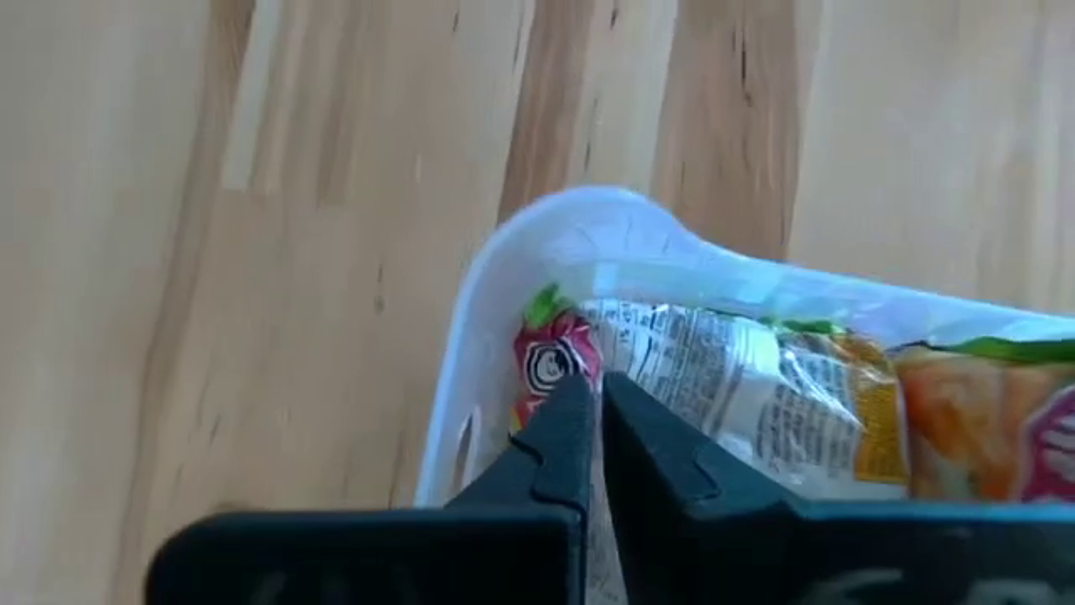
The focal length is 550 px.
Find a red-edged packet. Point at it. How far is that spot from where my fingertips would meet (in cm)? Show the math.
Where the fingertips would meet: pixel (601, 395), depth ≈ 10.9 cm
Red-edged packet: pixel (558, 353), depth ≈ 12.6 cm
Forward = object depth − fingertip depth = 12.6 − 10.9 = 1.7 cm
Right of the fingertips ≈ -0.8 cm
Down from the fingertips ≈ -0.7 cm
Total distance = √(forward² + right² + down²) = √(1.7² + (-0.8)² + (-0.7)²) = 2.0 cm
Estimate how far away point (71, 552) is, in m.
0.160
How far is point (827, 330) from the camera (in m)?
0.135
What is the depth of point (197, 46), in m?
0.170
